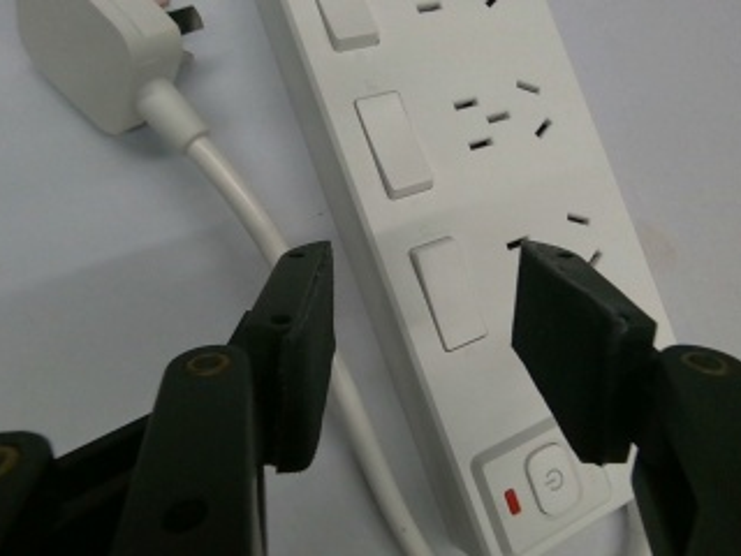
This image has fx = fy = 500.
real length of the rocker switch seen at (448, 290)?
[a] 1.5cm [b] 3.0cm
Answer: b
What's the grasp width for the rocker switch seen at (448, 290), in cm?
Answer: 1.3cm
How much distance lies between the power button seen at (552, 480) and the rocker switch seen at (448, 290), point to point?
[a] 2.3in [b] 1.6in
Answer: a
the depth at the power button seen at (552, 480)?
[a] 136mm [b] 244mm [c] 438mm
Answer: a
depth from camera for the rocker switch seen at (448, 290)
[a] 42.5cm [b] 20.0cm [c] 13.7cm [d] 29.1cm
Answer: c
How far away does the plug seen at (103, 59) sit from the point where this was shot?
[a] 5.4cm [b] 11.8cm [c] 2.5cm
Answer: b
